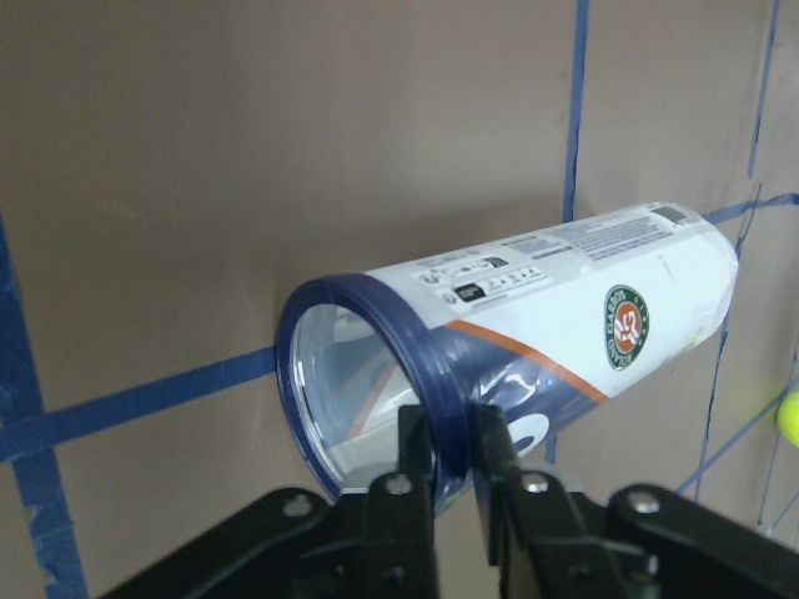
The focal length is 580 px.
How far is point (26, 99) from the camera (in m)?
0.14
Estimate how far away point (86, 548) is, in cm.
17.1
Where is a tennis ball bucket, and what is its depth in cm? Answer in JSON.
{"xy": [537, 325], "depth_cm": 17.0}
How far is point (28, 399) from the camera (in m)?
0.15
